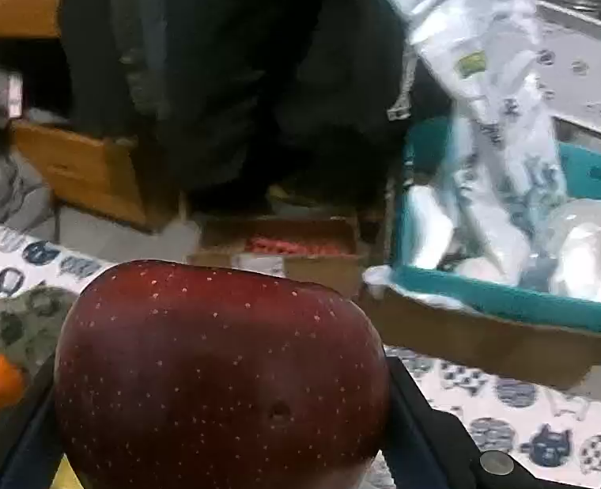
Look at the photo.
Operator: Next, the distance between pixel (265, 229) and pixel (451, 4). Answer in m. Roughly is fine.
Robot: about 0.51m
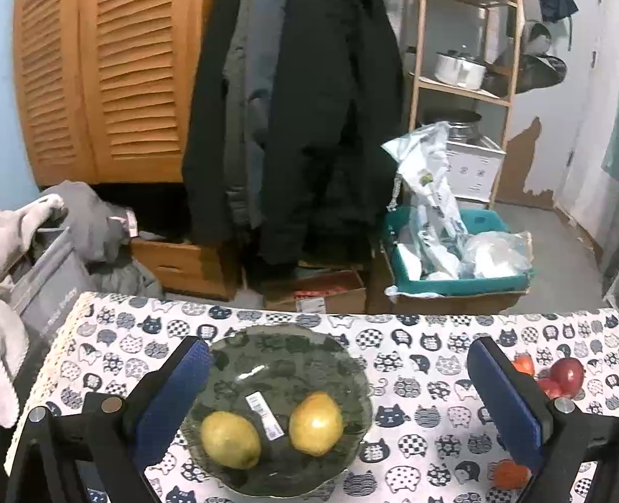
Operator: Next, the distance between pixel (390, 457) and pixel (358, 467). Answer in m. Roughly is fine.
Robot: about 0.04m
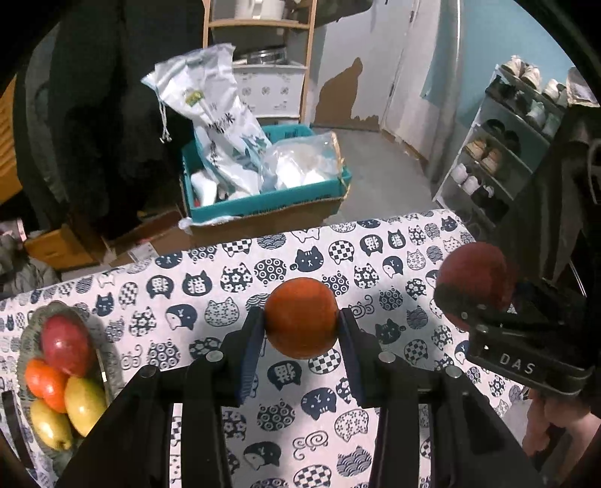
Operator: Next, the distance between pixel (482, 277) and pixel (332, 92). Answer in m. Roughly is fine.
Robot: about 1.60m
